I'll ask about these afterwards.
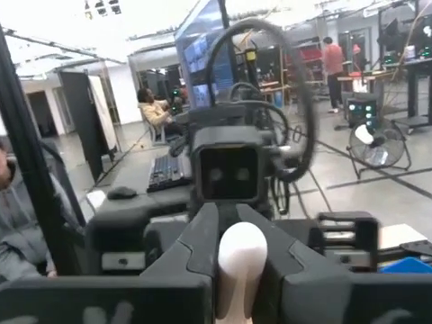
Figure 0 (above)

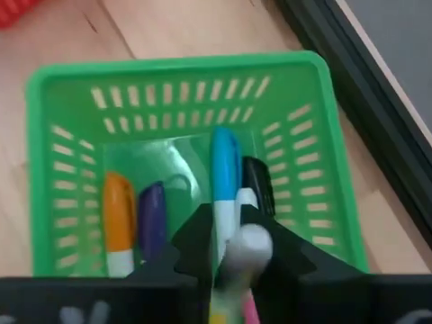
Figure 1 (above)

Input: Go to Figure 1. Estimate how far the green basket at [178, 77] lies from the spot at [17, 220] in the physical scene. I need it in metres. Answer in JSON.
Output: {"answer_m": 0.11}
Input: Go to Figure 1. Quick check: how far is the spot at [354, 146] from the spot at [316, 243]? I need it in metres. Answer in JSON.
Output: {"answer_m": 0.08}
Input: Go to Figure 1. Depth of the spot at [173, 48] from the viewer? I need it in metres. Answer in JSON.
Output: {"answer_m": 0.17}
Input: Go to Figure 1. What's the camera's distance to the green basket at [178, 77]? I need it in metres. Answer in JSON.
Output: {"answer_m": 0.11}
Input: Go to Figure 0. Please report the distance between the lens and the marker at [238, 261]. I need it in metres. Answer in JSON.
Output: {"answer_m": 0.07}
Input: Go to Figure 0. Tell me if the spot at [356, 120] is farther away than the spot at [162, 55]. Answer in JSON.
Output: {"answer": false}
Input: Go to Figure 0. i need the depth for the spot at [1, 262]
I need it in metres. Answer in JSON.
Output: {"answer_m": 1.10}
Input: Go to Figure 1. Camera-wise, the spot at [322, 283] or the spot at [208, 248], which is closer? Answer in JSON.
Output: {"answer": "spot at [322, 283]"}
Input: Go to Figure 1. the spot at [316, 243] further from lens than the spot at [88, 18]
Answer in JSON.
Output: {"answer": false}
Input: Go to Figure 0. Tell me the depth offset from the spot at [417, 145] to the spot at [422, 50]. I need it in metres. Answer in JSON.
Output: {"answer_m": 0.56}
